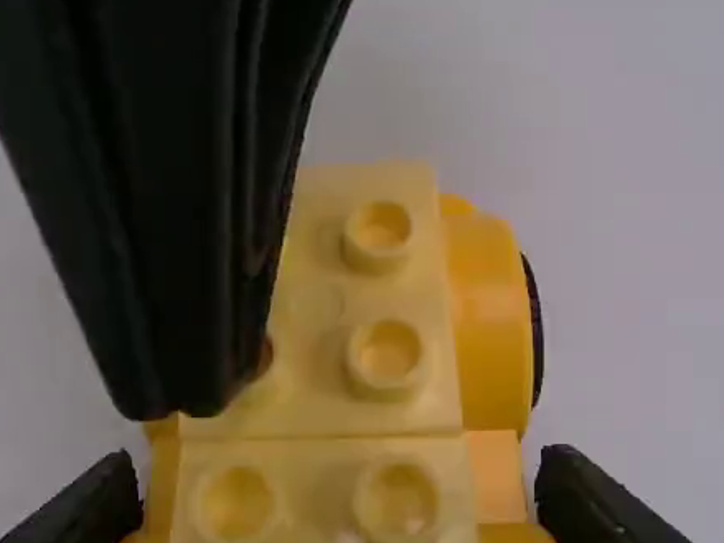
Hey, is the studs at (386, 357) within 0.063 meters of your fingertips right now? Yes.
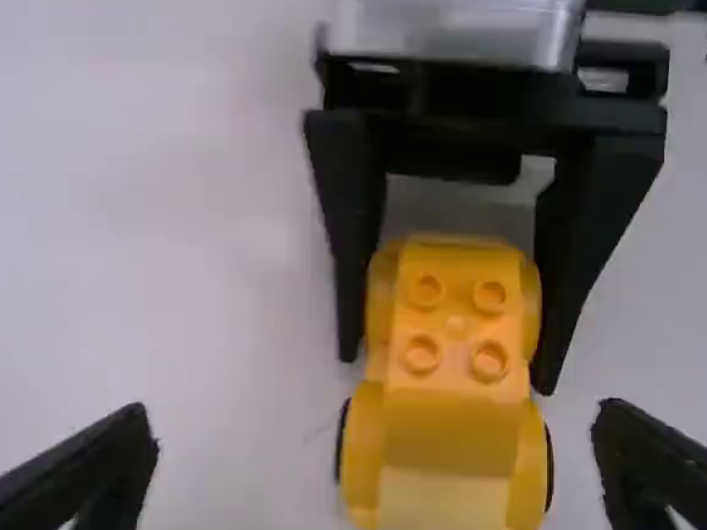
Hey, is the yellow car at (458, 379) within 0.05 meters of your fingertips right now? Yes.
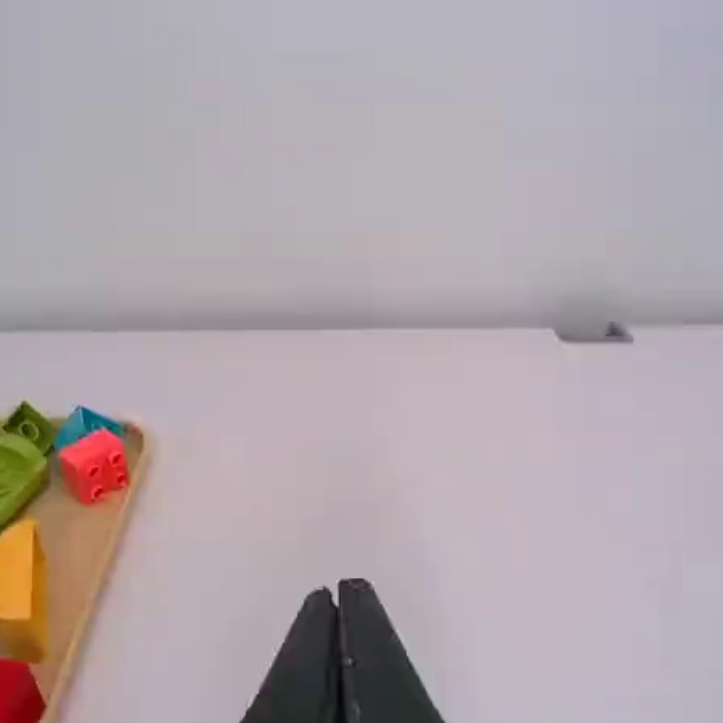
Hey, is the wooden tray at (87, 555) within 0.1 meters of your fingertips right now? No.
